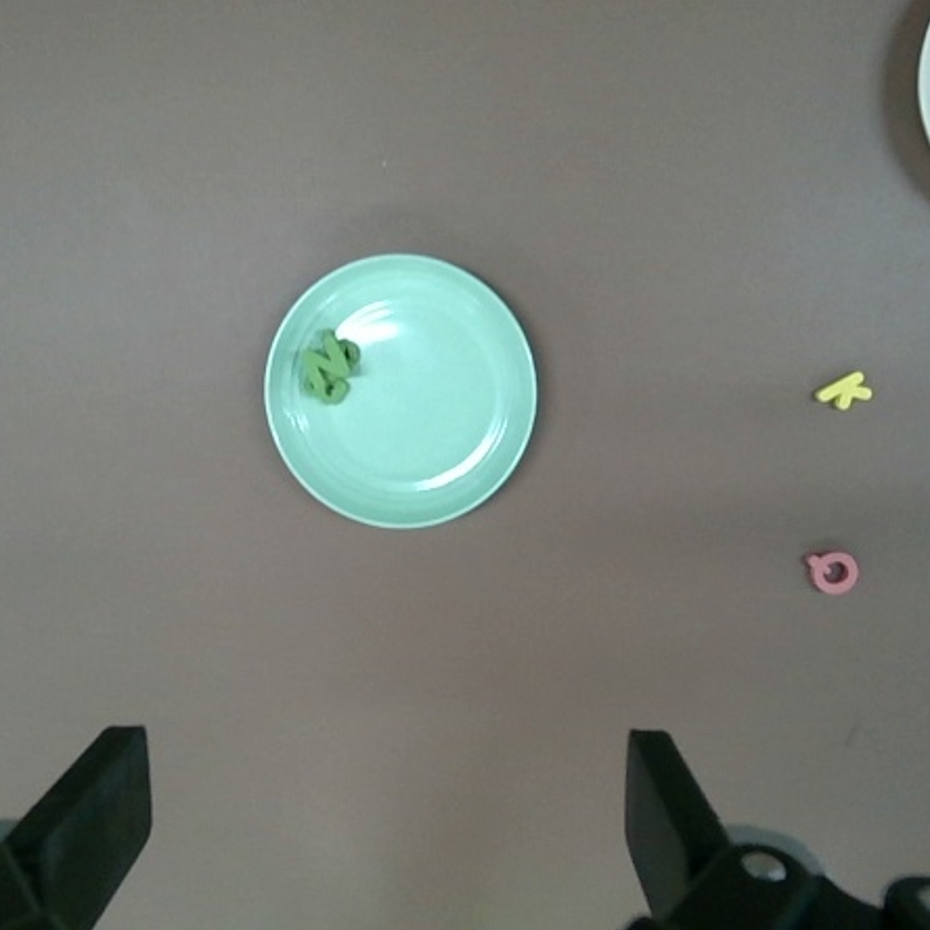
**Question:** Check whether the width of the pale green plate is under 38 cm.
**Answer:** Yes

